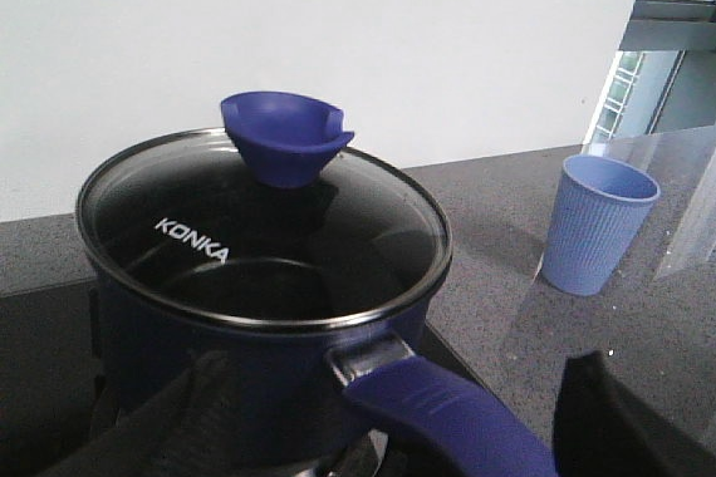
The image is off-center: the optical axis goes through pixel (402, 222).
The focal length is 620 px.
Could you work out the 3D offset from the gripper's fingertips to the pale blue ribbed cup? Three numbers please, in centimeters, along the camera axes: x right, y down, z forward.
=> [15.7, -5.2, 36.4]
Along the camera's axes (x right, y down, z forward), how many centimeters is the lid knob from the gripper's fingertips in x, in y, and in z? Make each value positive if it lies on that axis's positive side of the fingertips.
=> [-5.9, -7.7, 16.0]
